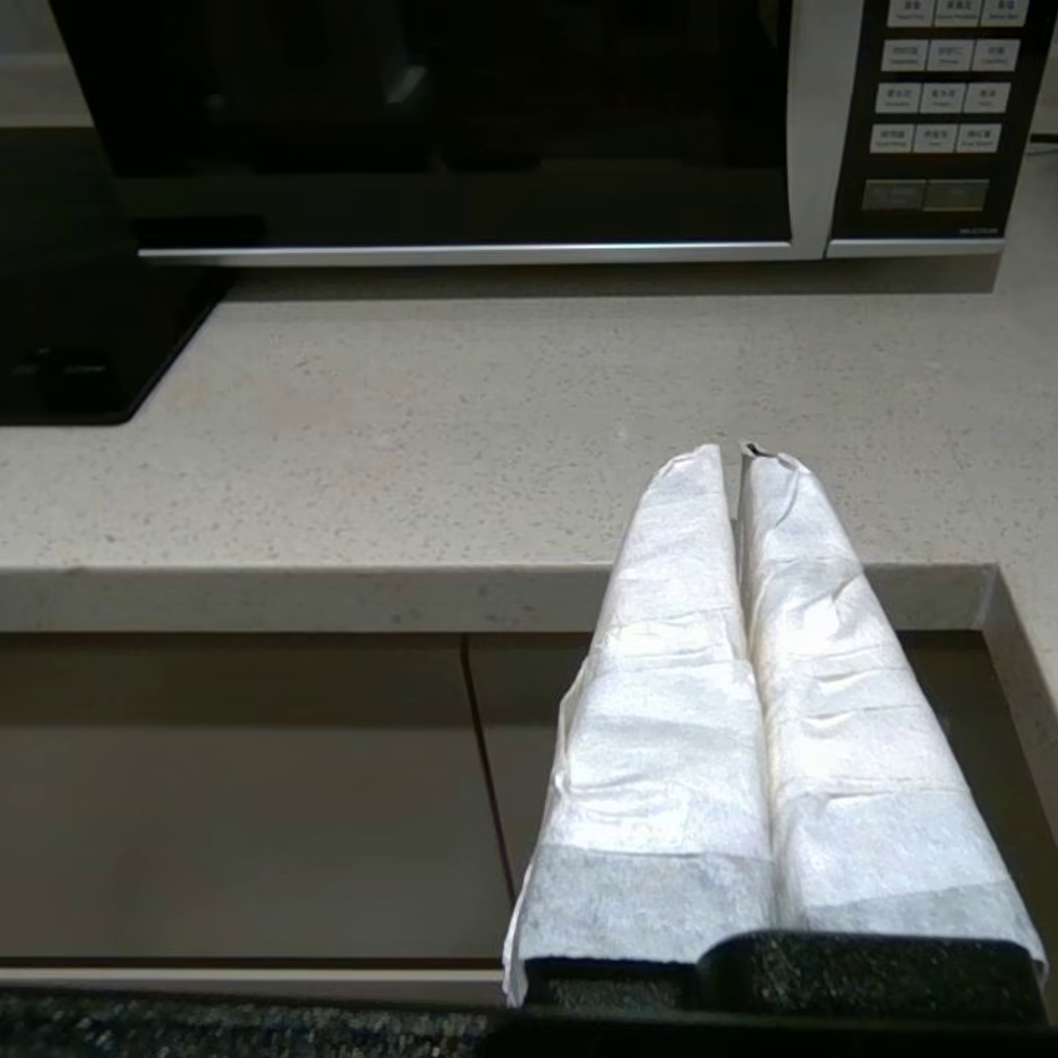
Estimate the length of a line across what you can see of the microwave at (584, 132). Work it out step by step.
Actual span ~ 47.7 cm
Opposite edges: (99, 132), (1027, 132)
Span in pixels = 1027 - 99 = 928 px
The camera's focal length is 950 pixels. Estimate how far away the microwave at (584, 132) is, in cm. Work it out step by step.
Distance = focal length * actual span / span in pixels = 950 * 47.7 / 928 = 48.8 cm
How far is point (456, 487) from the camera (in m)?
0.420
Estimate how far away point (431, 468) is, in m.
0.431
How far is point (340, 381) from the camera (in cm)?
48.6
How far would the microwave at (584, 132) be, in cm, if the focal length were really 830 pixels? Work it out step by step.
Distance = focal length * actual span / span in pixels = 830 * 47.7 / 928 = 42.7 cm
